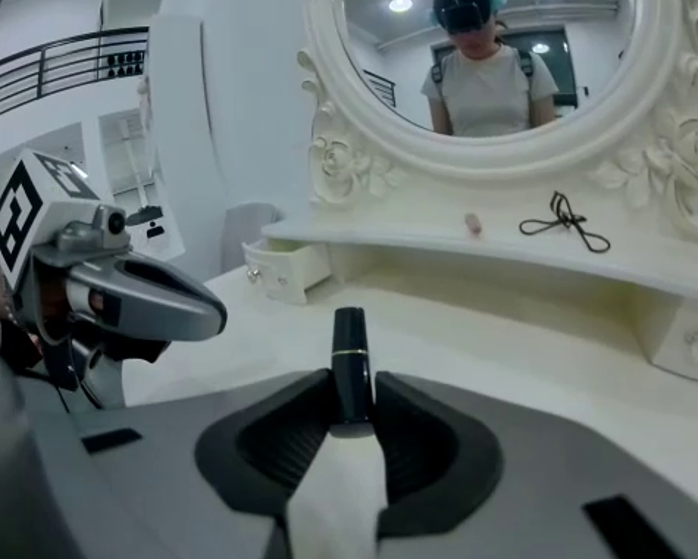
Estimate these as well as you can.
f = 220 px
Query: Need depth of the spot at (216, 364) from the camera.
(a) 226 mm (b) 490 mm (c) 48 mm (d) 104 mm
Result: a
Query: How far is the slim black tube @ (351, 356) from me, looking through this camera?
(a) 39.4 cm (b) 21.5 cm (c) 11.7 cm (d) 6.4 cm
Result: c
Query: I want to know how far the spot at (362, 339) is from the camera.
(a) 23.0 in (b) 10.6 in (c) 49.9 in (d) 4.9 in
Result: d
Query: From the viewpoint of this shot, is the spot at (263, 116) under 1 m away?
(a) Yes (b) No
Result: a
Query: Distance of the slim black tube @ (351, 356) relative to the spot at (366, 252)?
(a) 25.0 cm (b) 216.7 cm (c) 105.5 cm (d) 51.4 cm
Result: a
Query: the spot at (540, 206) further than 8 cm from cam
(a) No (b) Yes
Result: b
